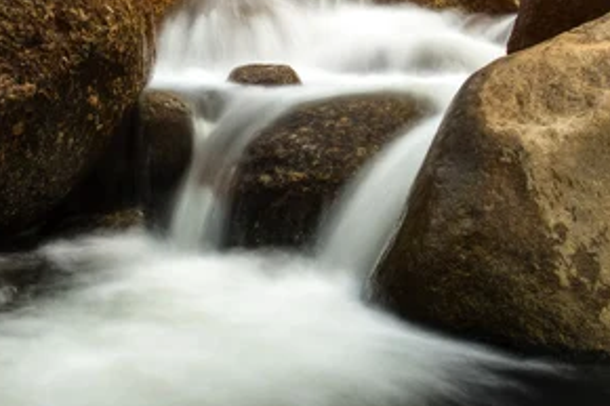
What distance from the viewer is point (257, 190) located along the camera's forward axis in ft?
16.9

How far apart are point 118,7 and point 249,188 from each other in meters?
1.30

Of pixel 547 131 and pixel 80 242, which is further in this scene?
pixel 80 242

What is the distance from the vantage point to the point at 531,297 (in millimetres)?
3465

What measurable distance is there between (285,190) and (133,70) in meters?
1.14

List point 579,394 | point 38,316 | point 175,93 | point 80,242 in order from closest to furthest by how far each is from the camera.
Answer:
point 579,394, point 38,316, point 80,242, point 175,93

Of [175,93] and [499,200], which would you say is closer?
[499,200]

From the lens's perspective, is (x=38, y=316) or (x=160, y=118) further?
(x=160, y=118)

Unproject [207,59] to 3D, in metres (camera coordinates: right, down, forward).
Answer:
(-0.96, -1.40, 8.43)

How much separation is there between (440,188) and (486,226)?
260 mm

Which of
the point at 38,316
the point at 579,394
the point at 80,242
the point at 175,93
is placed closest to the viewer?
the point at 579,394

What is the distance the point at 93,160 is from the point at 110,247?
1.72 feet

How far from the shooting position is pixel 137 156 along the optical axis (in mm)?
5502

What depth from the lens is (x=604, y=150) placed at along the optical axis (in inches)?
143

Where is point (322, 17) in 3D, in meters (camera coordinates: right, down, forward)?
(0.18, -2.01, 9.46)

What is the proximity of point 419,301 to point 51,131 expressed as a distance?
7.28 ft

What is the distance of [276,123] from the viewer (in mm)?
5545

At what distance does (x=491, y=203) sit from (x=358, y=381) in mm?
880

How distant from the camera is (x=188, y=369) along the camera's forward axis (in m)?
3.57

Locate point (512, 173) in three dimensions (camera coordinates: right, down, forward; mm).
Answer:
(814, -119, 3550)

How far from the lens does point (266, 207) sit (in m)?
5.09

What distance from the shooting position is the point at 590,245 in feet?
11.3

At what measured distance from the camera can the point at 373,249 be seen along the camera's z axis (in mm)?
4524
